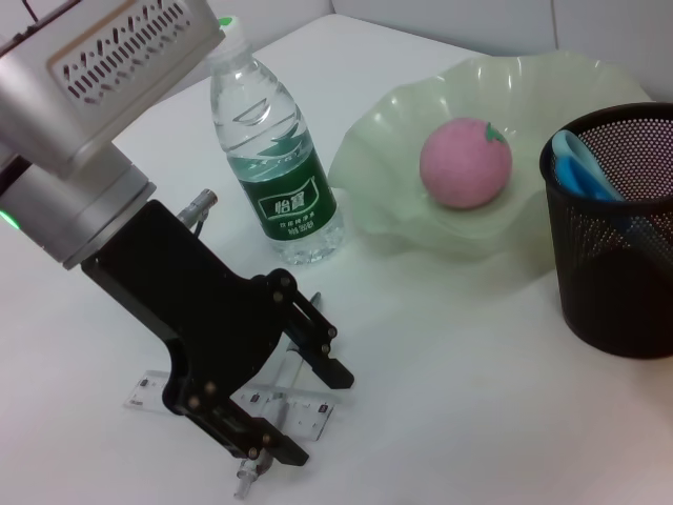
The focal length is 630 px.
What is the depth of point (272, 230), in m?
0.454
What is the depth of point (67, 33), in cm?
21.6
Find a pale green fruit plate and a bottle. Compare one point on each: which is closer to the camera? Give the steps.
Pale green fruit plate: pixel (529, 95), depth ≈ 49.8 cm
Bottle: pixel (260, 126), depth ≈ 40.7 cm
Depths: 40.7 < 49.8
Closer: bottle
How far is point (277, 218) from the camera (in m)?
0.442
